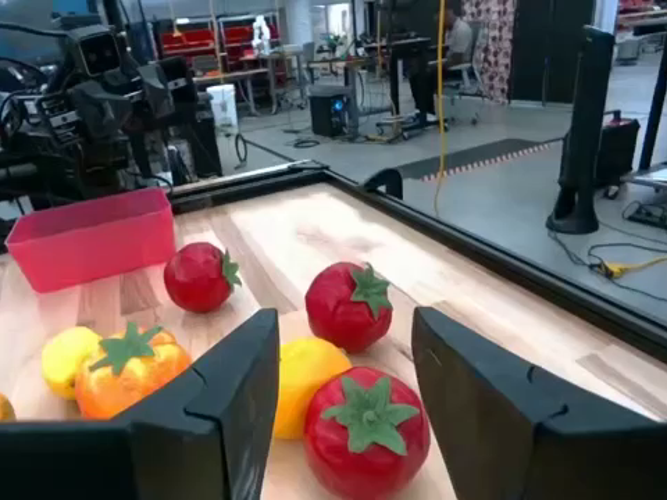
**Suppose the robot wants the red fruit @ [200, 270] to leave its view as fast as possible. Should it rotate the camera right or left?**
right

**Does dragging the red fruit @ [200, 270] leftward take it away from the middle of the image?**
yes

